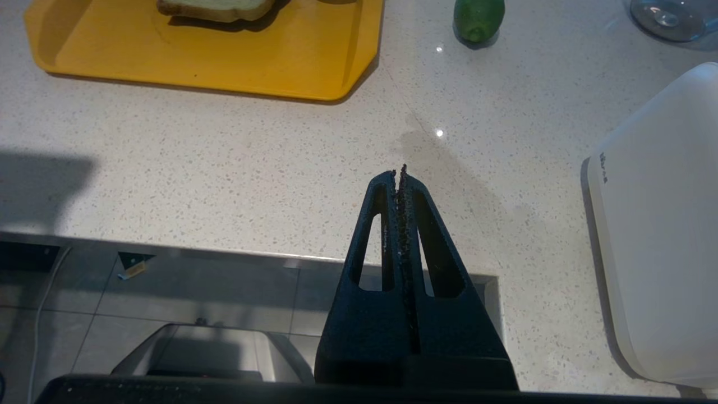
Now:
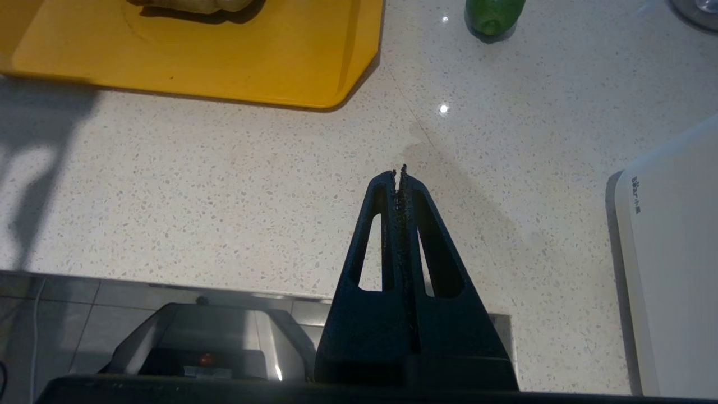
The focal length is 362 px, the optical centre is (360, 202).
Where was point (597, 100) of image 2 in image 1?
[570, 97]
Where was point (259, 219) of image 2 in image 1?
[272, 193]
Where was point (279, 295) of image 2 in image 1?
[289, 258]
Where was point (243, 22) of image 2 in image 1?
[258, 31]
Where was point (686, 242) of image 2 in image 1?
[644, 200]
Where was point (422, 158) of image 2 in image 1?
[416, 143]
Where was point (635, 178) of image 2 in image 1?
[602, 154]
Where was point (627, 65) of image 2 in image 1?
[597, 68]
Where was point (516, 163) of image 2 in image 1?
[500, 148]
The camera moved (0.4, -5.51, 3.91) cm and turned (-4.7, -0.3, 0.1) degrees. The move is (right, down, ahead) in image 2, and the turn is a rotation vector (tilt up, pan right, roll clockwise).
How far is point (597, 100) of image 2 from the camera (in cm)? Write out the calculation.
Same point in image 1: (570, 97)
Lens distortion: small
Without the rotation = (570, 97) rotated by (4.7, 0.3, -0.1) degrees = (578, 63)
Parallax in y = 63 − 100 = -37 px
Pixels from centre = 63 − 202 = -139 px
Depth = (focal length × move down − pixels from centre × move ahead) ÷ parallax = (362 × (-5.51) − (-139) × 3.91) ÷ (-37) = (-1994.62 − (-543.49)) ÷ (-37) = -1451.13 ÷ (-37) = 39.2 cm
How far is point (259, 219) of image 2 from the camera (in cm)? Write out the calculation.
Same point in image 1: (272, 193)
Lens distortion: small
Without the rotation = (272, 193) rotated by (4.7, 0.3, -0.1) degrees = (273, 163)
Parallax in y = 163 − 219 = -56 px
Pixels from centre = 163 − 202 = -39 px
Depth = (focal length × move down − pixels from centre × move ahead) ÷ parallax = (362 × (-5.51) − (-39) × 3.91) ÷ (-56) = (-1994.62 − (-152.49)) ÷ (-56) = -1842.13 ÷ (-56) = 32.9 cm
